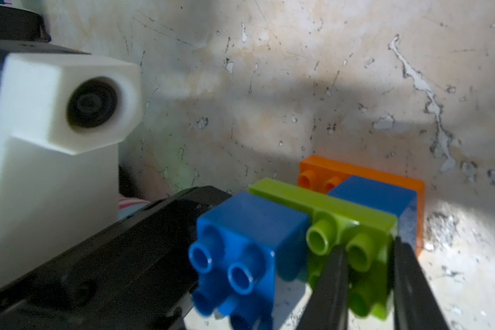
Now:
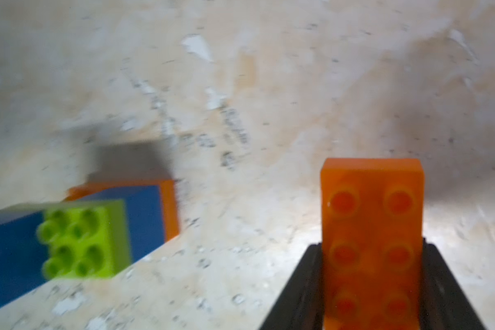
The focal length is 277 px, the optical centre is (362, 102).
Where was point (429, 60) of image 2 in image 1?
out of view
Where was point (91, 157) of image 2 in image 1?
[329, 146]
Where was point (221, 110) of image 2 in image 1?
out of view
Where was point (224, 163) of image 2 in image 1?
out of view
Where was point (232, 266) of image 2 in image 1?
out of view
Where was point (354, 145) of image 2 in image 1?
out of view
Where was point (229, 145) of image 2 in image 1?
out of view
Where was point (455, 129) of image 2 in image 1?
out of view
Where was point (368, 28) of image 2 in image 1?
out of view
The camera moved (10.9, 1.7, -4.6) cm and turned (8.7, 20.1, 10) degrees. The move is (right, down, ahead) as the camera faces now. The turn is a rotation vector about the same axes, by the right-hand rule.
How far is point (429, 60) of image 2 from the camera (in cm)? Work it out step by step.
Same point in image 1: out of view, so can't triangulate
Depth ≈ 13.6 cm
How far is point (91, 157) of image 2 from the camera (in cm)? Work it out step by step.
Same point in image 1: (329, 146)
Lens distortion: small
Without the rotation = (329, 146) rotated by (-8.7, -20.1, -10) degrees = (232, 214)
Shift in x = 232 - 91 = 141 px
Pixels from centre = 232 - 362 = -130 px
Depth = (focal length · move right - pixels from centre · move ahead) / shift = (277 · 10.9 - (-130) · (-4.6)) / 141 = (3019.3 - 598) / 141 = 2421.3 / 141 = 17.2 cm
